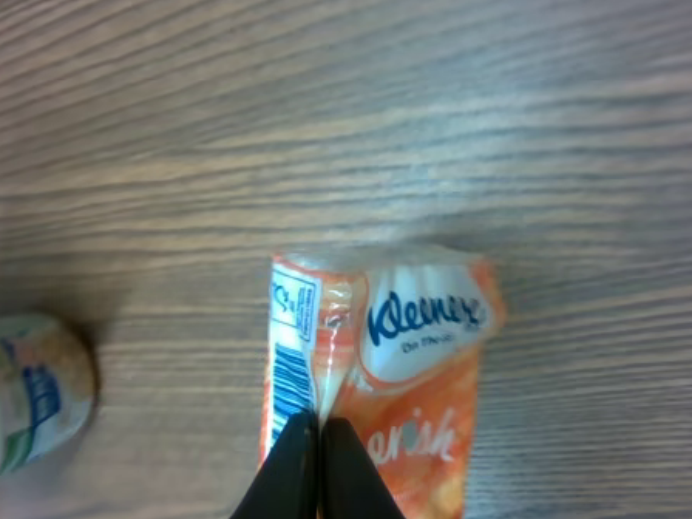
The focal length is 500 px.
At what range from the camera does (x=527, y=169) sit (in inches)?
7.52

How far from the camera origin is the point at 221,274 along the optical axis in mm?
219

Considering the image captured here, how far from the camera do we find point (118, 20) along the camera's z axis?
221 mm

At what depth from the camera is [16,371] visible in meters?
0.192

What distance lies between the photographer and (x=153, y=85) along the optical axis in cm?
22.0

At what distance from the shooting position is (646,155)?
0.182 meters

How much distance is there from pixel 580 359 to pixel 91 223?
0.219m

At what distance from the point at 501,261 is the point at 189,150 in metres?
0.140

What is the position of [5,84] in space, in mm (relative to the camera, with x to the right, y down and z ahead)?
(-167, -86, 236)

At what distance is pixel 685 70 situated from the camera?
0.178m

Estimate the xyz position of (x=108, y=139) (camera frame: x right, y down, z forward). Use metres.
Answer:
(-0.110, -0.055, 0.226)

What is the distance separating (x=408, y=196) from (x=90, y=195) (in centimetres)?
14.8

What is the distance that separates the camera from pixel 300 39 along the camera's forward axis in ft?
0.673

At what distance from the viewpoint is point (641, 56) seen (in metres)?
0.181

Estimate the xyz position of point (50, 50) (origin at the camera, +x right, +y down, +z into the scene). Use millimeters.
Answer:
(-140, -99, 229)

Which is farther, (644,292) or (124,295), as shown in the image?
(124,295)

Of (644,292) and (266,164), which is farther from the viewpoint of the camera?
(266,164)

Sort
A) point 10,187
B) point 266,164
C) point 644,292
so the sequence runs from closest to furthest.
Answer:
point 644,292
point 266,164
point 10,187

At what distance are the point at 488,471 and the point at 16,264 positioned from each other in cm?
23.9

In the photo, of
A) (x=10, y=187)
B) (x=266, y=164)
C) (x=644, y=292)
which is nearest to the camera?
(x=644, y=292)

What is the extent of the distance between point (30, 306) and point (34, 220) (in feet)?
0.142

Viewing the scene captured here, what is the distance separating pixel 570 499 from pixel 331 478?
0.548 feet

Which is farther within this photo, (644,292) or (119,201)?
(119,201)
